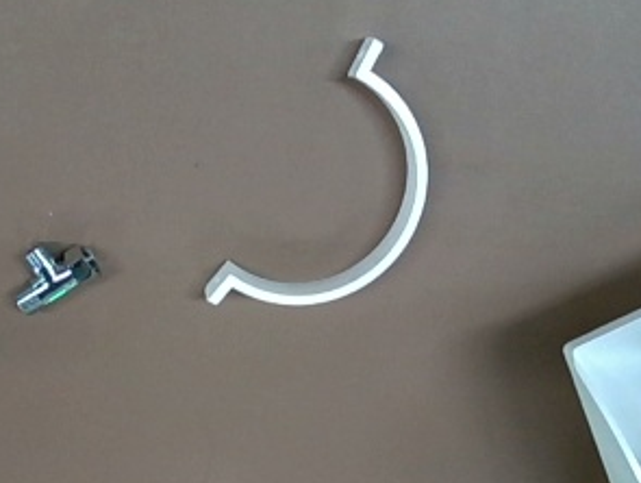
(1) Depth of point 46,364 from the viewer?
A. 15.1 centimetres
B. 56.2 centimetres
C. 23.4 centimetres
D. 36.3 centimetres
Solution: B.
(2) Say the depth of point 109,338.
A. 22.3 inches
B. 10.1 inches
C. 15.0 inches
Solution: A.
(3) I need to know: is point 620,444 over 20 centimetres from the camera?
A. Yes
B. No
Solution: A.
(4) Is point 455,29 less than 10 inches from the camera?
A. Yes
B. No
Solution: B.
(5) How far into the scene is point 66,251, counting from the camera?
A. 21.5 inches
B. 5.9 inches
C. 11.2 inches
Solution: A.
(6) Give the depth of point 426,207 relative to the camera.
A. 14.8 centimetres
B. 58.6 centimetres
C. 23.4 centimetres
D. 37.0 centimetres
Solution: B.
